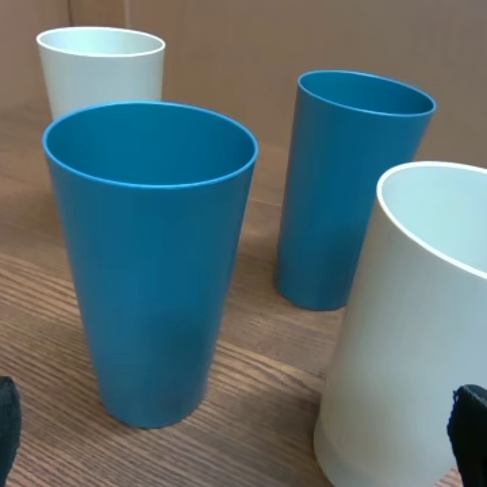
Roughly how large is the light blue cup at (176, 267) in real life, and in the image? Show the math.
Physical span ≈ 16.7 cm
Endpoints: (140, 101), (204, 389)
Span in the image = √((204 - 140)² + (389 - 101)²) = 295 px
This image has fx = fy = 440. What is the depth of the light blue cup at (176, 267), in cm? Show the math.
Depth = focal length × physical span / span in the image = 440 × 16.7 / 295 = 24.9 cm
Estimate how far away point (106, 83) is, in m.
0.298
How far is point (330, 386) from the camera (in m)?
0.224
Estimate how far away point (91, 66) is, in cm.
28.9
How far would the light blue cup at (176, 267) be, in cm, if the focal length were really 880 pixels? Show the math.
Depth = focal length × physical span / span in the image = 880 × 16.7 / 295 = 49.8 cm
